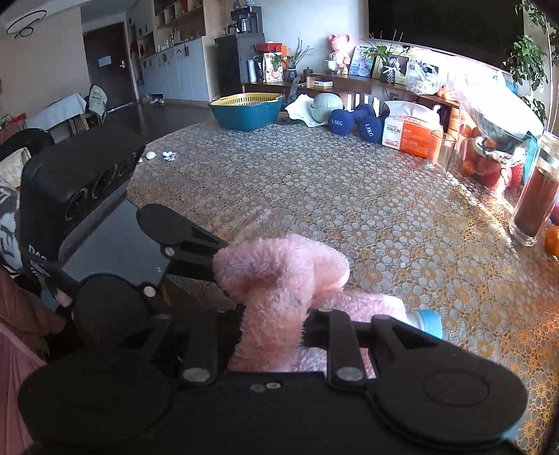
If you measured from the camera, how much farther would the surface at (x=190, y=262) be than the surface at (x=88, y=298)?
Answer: Depth difference is 7.1 cm.
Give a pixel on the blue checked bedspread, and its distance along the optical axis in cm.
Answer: I can't tell, because I don't see any blue checked bedspread.
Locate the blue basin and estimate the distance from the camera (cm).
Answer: (x=246, y=109), 55.8 cm
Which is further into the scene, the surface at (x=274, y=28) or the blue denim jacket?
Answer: I can't spot any blue denim jacket.
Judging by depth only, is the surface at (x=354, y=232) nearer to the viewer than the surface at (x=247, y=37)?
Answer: yes
